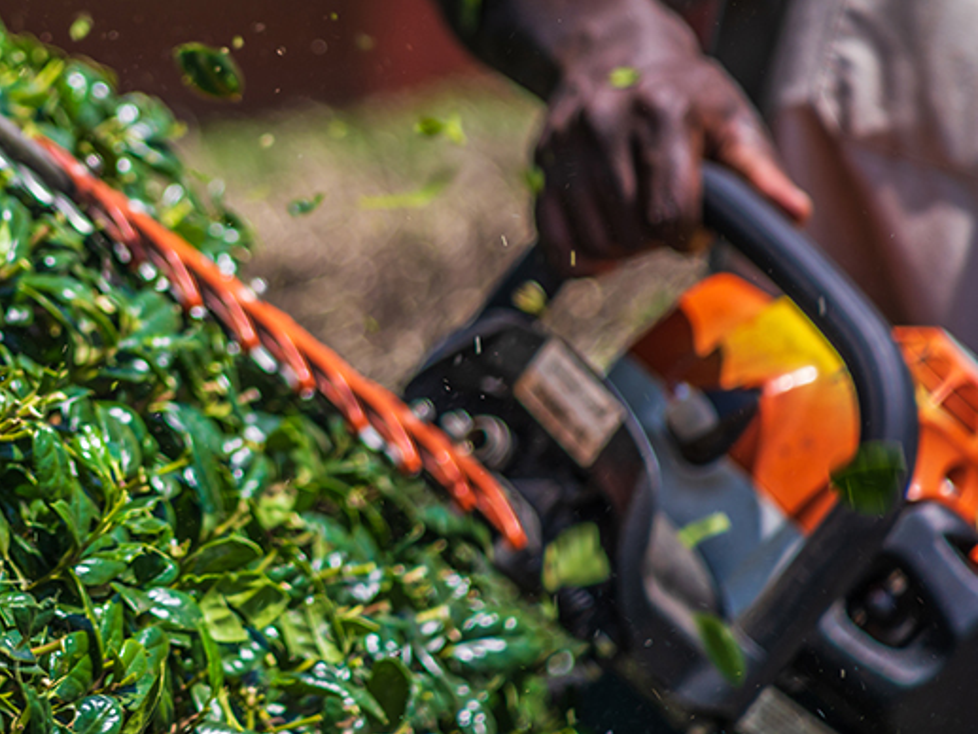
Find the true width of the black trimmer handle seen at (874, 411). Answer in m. ~0.180 m
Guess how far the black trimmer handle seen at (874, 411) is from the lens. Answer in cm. ~71.3 cm
